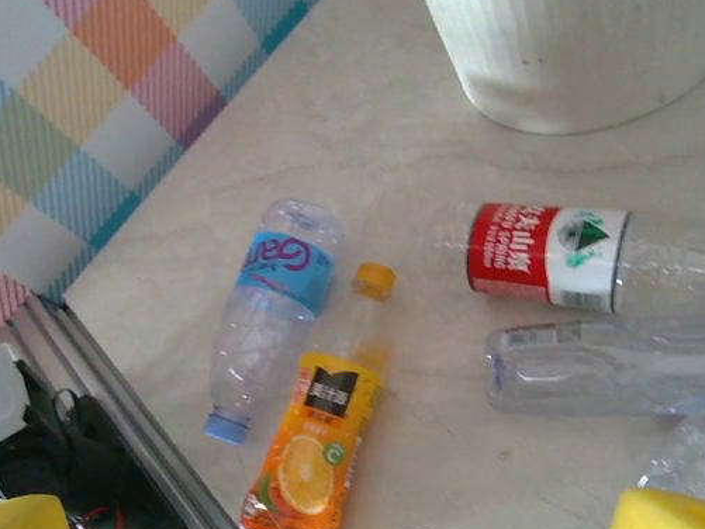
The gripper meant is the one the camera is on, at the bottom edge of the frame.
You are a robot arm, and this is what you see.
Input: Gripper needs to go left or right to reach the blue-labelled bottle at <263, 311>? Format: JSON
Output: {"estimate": "left"}
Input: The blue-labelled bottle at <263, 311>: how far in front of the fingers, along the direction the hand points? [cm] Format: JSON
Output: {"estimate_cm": 30.9}
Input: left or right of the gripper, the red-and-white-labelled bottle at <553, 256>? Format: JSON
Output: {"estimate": "right"}
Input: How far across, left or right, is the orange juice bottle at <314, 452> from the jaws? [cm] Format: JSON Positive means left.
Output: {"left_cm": 1.1}
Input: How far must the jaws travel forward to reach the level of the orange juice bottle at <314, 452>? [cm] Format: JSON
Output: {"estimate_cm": 20.8}
